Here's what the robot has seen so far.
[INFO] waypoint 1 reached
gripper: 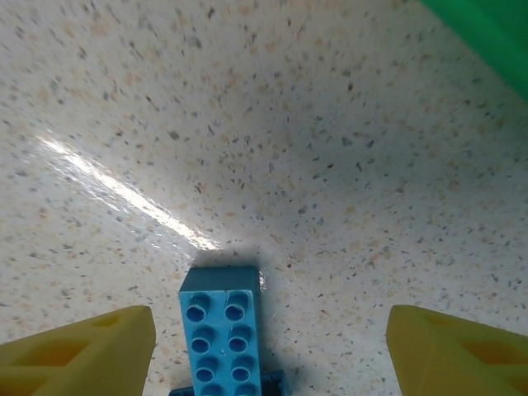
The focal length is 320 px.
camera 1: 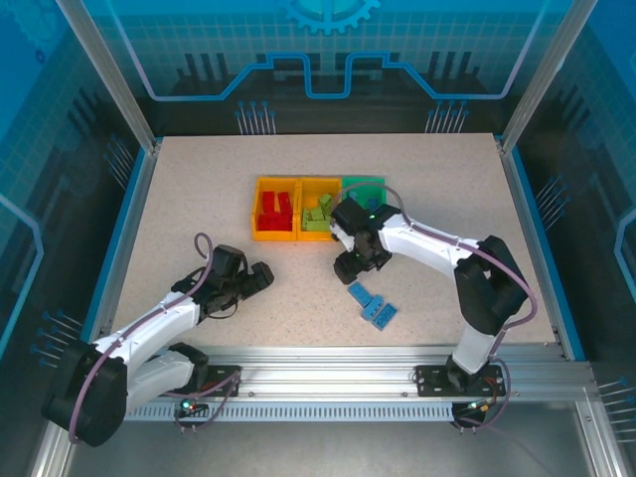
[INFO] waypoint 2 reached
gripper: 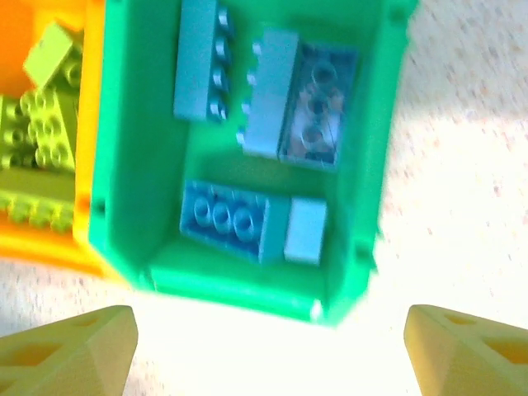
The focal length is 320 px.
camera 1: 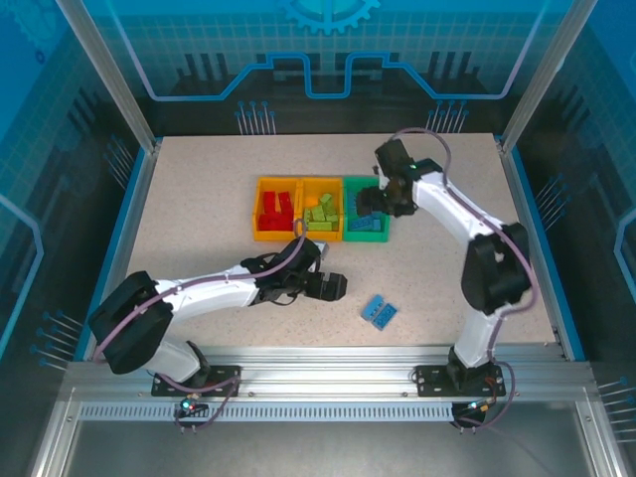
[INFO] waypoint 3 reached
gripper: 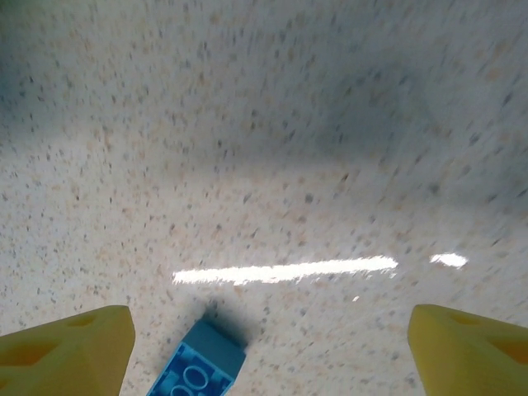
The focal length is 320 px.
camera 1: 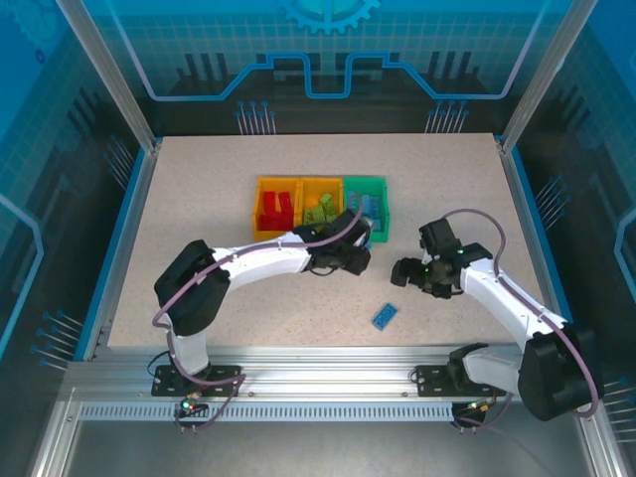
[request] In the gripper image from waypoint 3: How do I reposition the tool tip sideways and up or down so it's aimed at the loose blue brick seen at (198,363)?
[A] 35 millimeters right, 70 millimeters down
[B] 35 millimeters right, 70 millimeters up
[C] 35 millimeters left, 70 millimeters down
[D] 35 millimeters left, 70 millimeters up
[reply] [C] 35 millimeters left, 70 millimeters down
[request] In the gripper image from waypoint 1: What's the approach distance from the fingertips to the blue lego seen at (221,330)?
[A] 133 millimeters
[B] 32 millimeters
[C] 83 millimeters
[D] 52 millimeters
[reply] [B] 32 millimeters
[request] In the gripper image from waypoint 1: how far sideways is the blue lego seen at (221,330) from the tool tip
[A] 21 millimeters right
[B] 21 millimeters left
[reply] [B] 21 millimeters left
